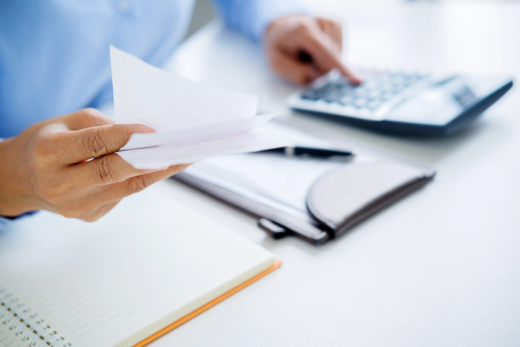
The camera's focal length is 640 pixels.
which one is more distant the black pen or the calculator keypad the calculator keypad
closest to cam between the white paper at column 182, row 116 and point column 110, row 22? the white paper at column 182, row 116
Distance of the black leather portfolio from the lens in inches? 19.1 in
